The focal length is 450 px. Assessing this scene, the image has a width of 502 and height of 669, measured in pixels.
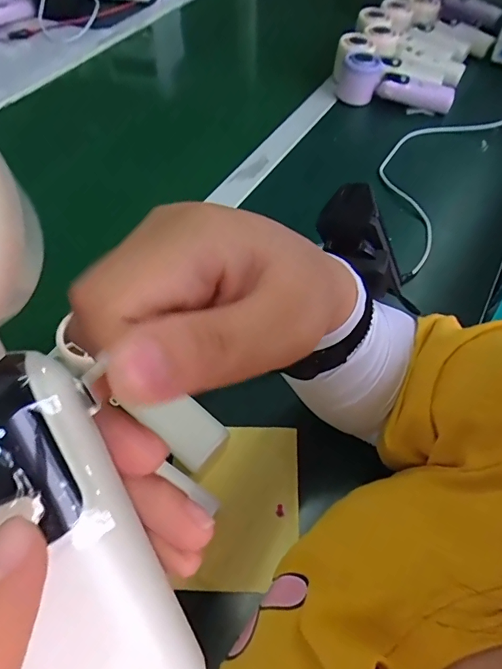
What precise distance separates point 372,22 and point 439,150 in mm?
311

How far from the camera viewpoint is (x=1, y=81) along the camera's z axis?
72.7cm

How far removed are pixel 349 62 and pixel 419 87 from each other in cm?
10.8

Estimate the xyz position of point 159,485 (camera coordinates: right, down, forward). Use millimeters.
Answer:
(-26, 43, 126)

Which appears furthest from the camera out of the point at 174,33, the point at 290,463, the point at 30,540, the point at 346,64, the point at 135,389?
the point at 174,33

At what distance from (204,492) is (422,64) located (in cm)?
71.6

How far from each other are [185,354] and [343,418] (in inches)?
8.73

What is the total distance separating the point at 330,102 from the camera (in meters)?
0.69

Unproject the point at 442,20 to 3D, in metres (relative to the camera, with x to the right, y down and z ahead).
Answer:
(0.327, -0.535, 0.762)

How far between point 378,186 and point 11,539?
584 millimetres

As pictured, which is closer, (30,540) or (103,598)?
(30,540)

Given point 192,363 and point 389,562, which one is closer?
point 192,363

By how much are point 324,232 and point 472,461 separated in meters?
0.14

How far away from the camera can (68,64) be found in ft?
2.44

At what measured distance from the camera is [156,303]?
118mm

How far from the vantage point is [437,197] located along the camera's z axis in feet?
2.33

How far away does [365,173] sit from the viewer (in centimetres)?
59.7

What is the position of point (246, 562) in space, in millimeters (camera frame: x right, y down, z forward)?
(-3, 159, 312)

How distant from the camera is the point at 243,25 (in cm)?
121.1

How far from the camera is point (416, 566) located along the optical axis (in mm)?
209

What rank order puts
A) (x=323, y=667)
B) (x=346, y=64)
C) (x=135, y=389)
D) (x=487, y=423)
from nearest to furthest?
(x=135, y=389)
(x=323, y=667)
(x=487, y=423)
(x=346, y=64)

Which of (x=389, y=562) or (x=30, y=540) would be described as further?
(x=389, y=562)

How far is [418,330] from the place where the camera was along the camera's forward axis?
30.6 centimetres
